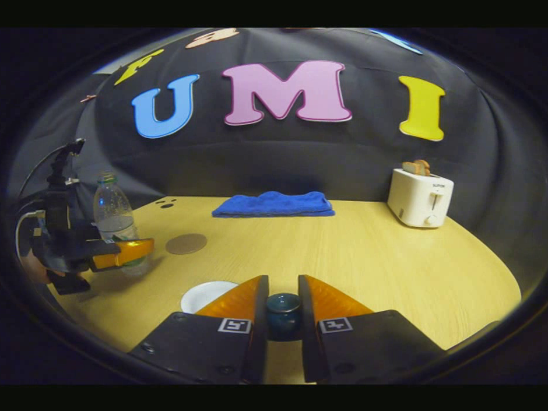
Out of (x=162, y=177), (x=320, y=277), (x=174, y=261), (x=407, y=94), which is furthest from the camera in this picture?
(x=162, y=177)

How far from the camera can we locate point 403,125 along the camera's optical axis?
43.9 cm

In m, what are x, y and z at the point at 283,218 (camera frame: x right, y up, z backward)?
(0.025, -0.043, -0.518)

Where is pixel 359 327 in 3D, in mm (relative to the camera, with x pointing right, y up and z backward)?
(36, -59, -57)

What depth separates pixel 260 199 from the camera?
2.029 ft

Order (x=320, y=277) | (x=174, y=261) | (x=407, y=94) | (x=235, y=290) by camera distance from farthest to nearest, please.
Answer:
(x=407, y=94), (x=174, y=261), (x=320, y=277), (x=235, y=290)

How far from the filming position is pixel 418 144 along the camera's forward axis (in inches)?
17.84

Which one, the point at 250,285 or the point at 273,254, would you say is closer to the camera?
the point at 250,285

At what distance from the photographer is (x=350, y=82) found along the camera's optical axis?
0.41 meters

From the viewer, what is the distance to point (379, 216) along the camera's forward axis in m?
0.49

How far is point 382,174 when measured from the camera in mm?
545

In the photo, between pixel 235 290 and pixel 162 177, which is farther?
pixel 162 177

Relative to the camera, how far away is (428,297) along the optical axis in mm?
175

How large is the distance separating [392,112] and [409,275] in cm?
52.8

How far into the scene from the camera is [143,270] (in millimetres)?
274

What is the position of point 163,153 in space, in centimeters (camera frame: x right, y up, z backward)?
(-43.4, 23.5, -61.2)

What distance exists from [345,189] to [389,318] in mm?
590

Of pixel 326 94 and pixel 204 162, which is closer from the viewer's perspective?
pixel 326 94

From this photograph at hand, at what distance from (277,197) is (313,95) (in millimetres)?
394

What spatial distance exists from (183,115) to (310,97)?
0.43 metres

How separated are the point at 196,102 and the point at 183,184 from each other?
1.206 feet

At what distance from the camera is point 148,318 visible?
6.97 inches

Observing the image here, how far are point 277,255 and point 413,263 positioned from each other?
273 mm
